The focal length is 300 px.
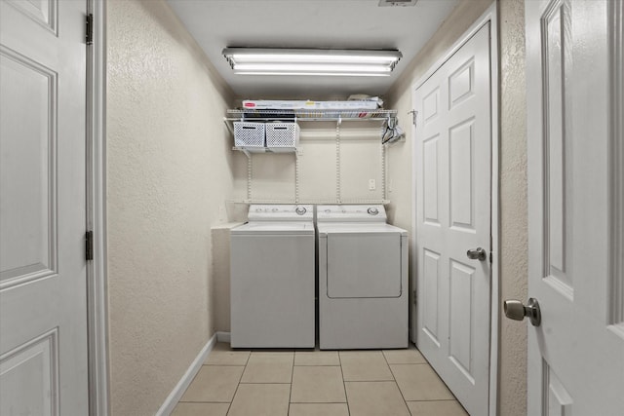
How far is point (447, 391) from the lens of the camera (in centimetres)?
180

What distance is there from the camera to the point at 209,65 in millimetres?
2348

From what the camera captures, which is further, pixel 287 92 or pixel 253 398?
pixel 287 92

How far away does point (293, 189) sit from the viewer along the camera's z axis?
306 cm

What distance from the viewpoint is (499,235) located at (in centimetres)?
133

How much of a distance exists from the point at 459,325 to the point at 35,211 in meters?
1.93

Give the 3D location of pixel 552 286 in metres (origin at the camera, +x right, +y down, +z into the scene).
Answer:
(0.47, 0.16, 0.58)

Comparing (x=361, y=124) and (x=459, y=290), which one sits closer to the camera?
(x=459, y=290)

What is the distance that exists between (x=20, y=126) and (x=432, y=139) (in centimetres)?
201

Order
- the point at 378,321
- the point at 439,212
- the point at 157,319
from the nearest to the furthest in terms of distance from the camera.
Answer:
the point at 157,319, the point at 439,212, the point at 378,321

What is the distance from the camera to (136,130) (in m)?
1.34

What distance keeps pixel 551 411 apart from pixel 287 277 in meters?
1.83

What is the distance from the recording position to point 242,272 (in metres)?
2.29

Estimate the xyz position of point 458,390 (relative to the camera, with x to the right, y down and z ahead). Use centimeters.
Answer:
(83, 103, 167)

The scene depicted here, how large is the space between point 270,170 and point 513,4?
2264mm

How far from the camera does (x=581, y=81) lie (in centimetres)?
46

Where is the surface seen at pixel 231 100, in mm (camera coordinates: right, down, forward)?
(-811, -1082, 2982)

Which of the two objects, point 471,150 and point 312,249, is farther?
point 312,249

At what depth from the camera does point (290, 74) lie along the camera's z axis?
7.52 ft

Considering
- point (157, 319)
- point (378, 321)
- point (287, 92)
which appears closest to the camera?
point (157, 319)

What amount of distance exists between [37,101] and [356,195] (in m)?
2.55

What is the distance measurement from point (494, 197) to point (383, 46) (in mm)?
1383

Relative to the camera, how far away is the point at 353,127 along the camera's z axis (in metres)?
3.03
